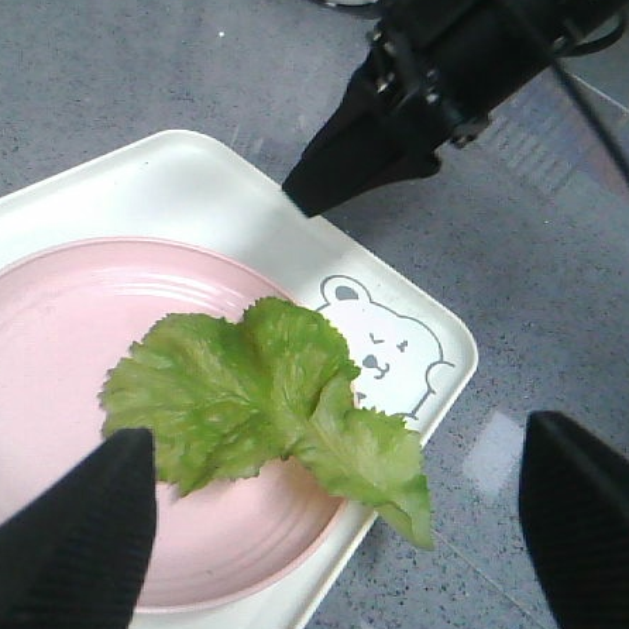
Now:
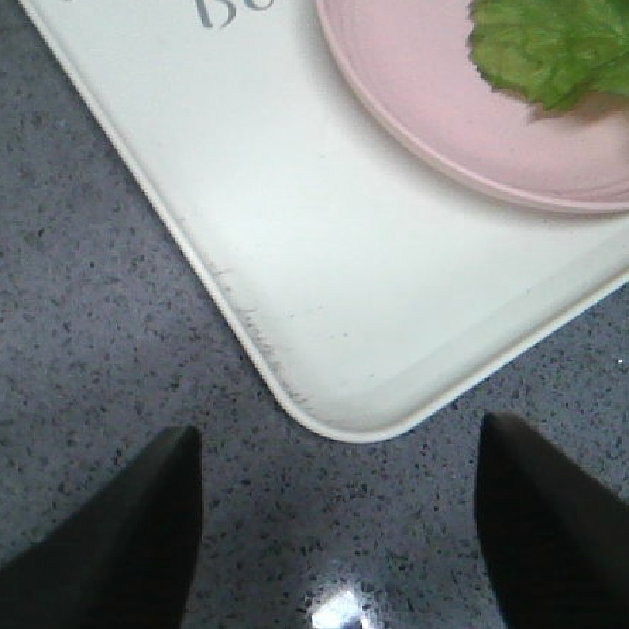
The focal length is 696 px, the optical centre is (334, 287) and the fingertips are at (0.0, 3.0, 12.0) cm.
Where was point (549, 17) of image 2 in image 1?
[175, 394]
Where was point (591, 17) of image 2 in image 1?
[213, 385]
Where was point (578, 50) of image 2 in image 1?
[207, 417]
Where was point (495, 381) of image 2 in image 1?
out of view
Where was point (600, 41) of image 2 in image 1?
[224, 405]
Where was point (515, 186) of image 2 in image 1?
[164, 588]
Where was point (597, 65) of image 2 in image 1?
[225, 431]
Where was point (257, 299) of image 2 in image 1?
out of view
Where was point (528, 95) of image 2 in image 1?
[166, 476]
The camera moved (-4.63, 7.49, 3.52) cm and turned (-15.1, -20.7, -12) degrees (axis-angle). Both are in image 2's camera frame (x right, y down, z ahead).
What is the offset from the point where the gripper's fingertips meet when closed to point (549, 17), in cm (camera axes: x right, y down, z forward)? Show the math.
Match in image 1: (175, 394)
Lens distortion: small
With the camera's turn undone = (175, 394) rotated by (15.1, 20.7, 12) degrees = (430, 200)
Shift in y = 200 - 17 = 183 px
Pixels from centre = 200 - 287 = -87 px
Depth = (focal length * move down - pixels from centre * move ahead) / shift = (696 * 7.49 - (-87) * 3.52) / 183 = (5213.04 - (-306.24)) / 183 = 5519.28 / 183 = 30.2 cm
Right of the camera: about 9.2 cm
Down from the camera: about -11.6 cm
Offset = (right, down, depth) - fingertips = (9.2, -11.6, 30.2) - (0.0, 3.0, 12.0) = (9.2, -14.6, 18.2) cm
Would closing now pinch that exact spot? no
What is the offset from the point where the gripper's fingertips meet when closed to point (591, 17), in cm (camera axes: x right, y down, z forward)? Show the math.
Match in image 1: (213, 385)
Lens distortion: small
With the camera's turn undone = (213, 385) rotated by (15.1, 20.7, 12) degrees = (469, 199)
Shift in y = 199 - 17 = 182 px
Pixels from centre = 199 - 287 = -88 px
Depth = (focal length * move down - pixels from centre * move ahead) / shift = (696 * 7.49 - (-88) * 3.52) / 182 = (5213.04 - (-309.76)) / 182 = 5522.8 / 182 = 30.3 cm
Right of the camera: about 11.1 cm
Down from the camera: about -11.6 cm
Offset = (right, down, depth) - fingertips = (11.1, -11.6, 30.3) - (0.0, 3.0, 12.0) = (11.1, -14.6, 18.3) cm
Would closing now pinch that exact spot? no
